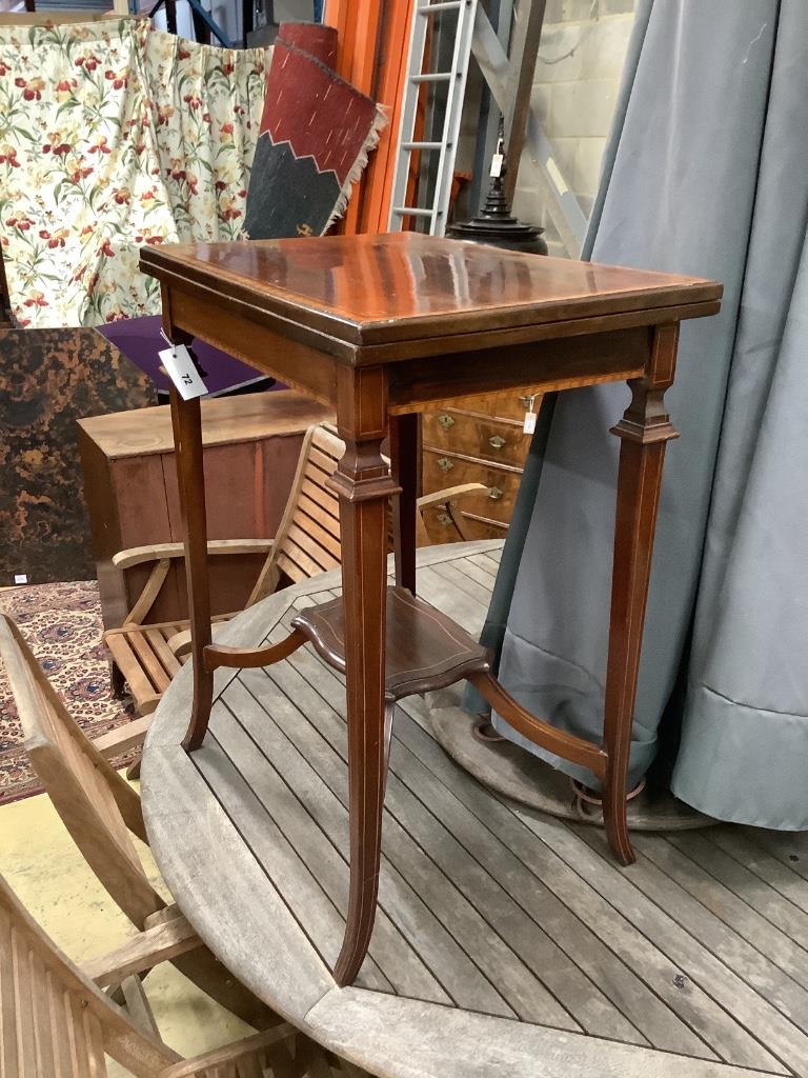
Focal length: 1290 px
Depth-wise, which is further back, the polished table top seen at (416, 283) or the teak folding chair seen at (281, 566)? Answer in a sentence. Of the polished table top seen at (416, 283) and the teak folding chair seen at (281, 566), the one farther from the camera is the teak folding chair.
